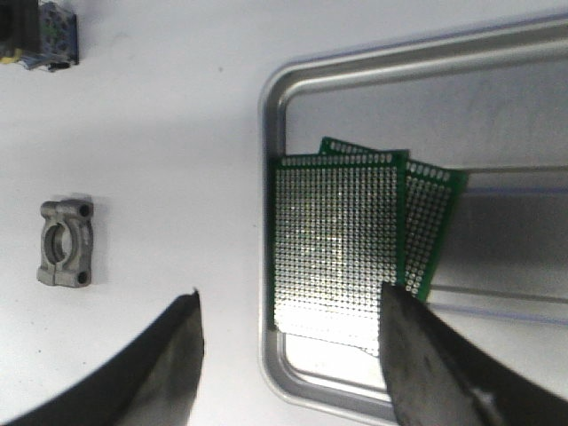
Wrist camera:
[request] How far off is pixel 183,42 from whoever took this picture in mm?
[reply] 235 millimeters
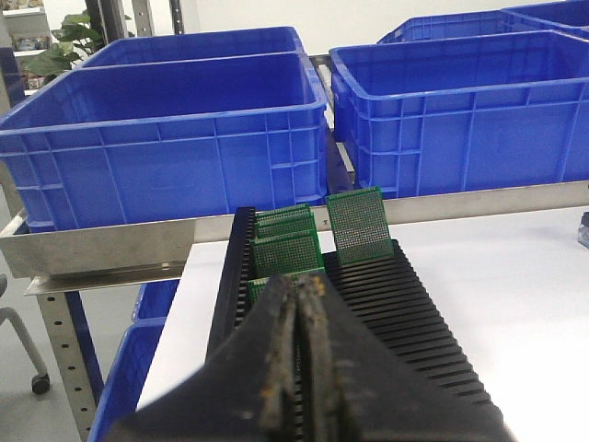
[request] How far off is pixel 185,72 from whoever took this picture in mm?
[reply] 816 millimeters
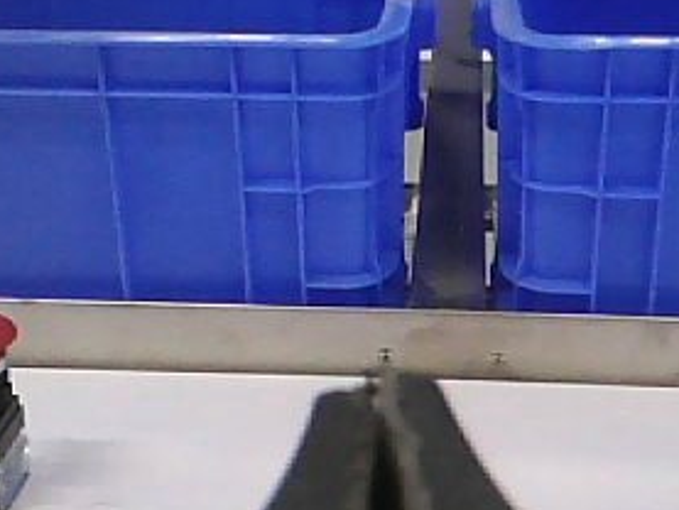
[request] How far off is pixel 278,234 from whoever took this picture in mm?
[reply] 603 millimeters
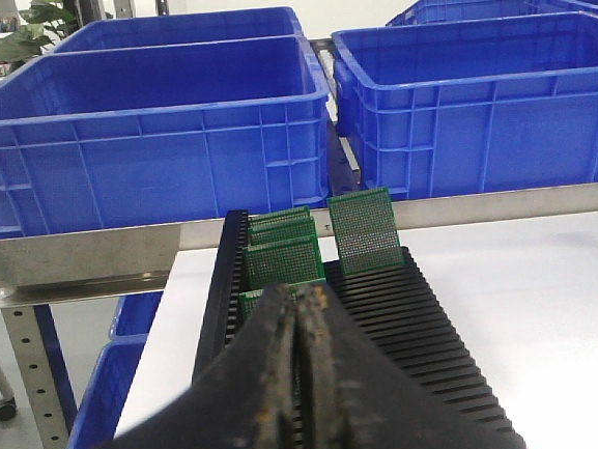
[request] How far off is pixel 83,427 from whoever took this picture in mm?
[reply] 850 millimeters
